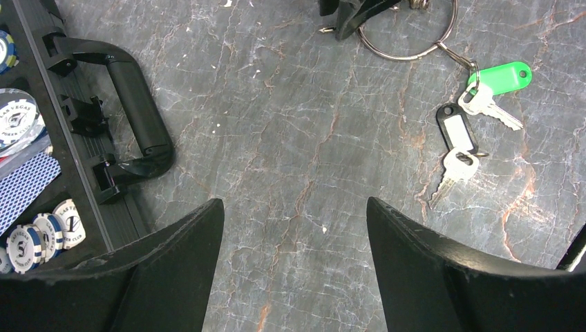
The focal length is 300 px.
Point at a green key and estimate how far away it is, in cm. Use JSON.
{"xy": [507, 77], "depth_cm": 23.5}
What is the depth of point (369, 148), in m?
0.25
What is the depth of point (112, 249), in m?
0.21
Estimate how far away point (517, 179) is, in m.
0.23
